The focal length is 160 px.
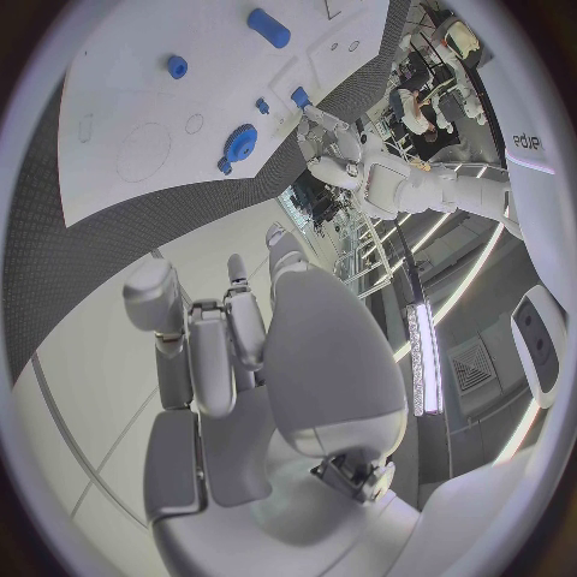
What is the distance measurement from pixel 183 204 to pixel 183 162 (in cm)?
10.1

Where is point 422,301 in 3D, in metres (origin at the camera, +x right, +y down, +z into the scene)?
(0.599, 0.041, 0.553)

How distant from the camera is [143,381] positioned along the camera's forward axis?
767mm

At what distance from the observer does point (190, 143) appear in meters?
0.16

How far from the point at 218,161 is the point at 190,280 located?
885 millimetres

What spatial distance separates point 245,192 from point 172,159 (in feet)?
1.08

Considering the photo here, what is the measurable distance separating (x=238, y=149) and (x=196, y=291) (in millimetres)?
917

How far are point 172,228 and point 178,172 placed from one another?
0.469ft

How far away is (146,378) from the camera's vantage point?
78.6cm

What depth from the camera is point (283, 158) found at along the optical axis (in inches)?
16.67

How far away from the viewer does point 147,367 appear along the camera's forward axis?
31.90 inches

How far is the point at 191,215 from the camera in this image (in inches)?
12.63

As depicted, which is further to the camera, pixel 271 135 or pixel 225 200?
pixel 225 200

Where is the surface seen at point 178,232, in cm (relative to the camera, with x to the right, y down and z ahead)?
(-24.4, -10.5, 32.5)

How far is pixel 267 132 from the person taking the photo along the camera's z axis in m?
0.26

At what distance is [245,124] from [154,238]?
24.1 cm

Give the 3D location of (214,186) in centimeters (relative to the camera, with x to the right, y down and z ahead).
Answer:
(-14.6, -17.3, 30.2)

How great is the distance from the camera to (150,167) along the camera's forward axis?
0.447ft

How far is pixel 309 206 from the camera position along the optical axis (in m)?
2.05
